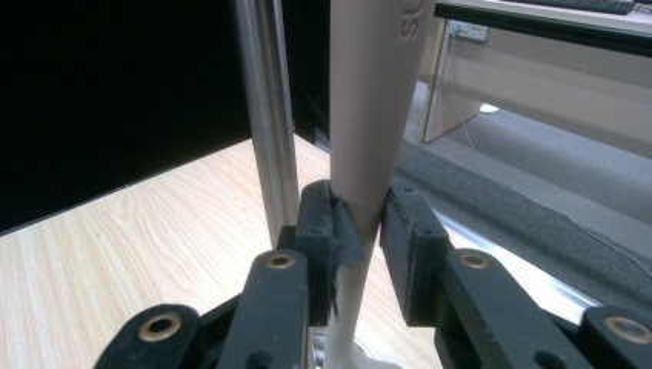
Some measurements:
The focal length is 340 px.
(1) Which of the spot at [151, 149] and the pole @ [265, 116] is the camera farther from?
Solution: The spot at [151, 149].
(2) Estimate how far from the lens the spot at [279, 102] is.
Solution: 0.127 m.
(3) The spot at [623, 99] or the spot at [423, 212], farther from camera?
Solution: The spot at [623, 99].
